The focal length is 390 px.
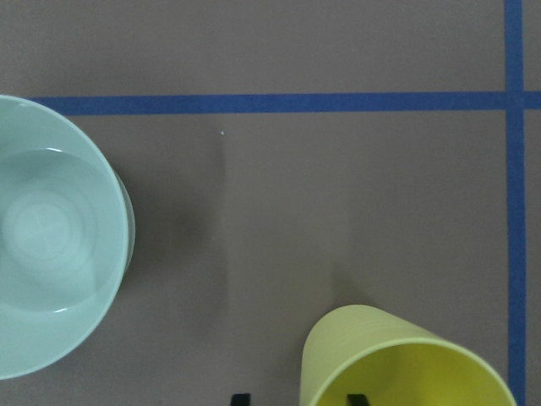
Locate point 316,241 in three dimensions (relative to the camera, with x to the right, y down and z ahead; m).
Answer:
(0.024, 0.019, 0.211)

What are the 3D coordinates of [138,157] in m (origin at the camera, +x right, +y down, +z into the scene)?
(-0.070, -0.025, 0.208)

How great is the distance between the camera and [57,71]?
0.206 m

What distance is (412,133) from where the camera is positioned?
21.1cm

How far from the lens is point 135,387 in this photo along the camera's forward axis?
0.688 ft

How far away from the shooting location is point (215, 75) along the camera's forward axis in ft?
0.683

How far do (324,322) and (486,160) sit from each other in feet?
0.404

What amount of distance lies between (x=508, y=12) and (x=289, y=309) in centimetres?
20.0

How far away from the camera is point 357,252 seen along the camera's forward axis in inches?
8.32

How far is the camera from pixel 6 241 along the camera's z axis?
8.06 inches

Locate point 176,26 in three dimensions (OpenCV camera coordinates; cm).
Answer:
(-5.0, -9.4, 20.7)

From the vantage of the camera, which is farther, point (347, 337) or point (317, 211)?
point (317, 211)

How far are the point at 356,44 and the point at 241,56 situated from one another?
0.062 meters

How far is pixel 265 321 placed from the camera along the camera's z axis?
211 mm

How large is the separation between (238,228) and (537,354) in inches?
6.95

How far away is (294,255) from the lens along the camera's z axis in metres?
0.211

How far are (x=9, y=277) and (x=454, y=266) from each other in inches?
9.29

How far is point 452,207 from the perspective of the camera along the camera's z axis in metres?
0.212

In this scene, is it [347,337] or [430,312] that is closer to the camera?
[347,337]

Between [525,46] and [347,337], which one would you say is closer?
[347,337]
